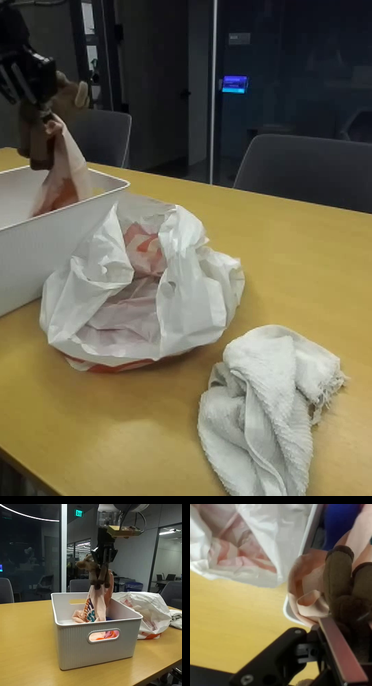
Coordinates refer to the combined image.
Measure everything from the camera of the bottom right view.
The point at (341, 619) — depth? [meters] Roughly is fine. About 0.12 m from the camera.
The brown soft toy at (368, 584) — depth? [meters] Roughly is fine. About 0.13 m from the camera.
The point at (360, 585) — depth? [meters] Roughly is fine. About 0.13 m from the camera.
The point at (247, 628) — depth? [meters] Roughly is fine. About 0.66 m from the camera.
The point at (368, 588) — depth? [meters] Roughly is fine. About 0.13 m from the camera.
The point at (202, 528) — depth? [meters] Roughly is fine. About 0.36 m from the camera.
